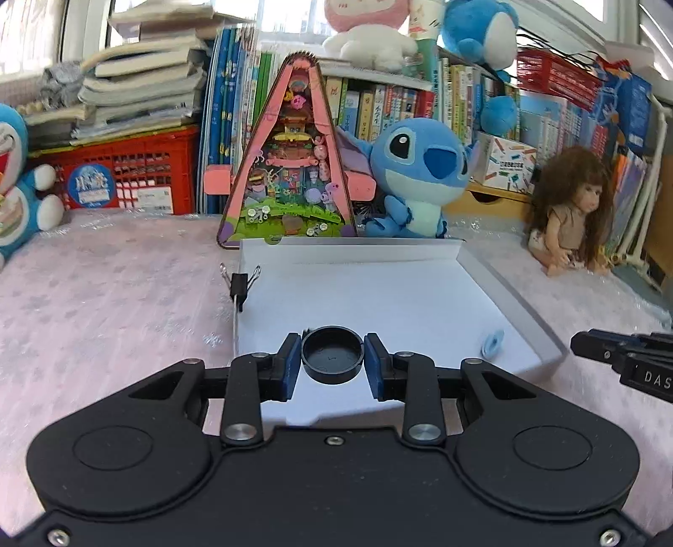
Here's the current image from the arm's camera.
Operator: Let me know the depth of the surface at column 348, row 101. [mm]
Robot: 476
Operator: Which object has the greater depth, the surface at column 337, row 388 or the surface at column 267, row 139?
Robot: surface at column 267, row 139
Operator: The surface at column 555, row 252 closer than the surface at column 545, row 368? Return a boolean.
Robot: False
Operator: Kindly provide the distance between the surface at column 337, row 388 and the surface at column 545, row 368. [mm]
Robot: 193
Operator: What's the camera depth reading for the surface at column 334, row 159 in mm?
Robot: 357
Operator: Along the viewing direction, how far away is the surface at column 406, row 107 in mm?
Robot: 468
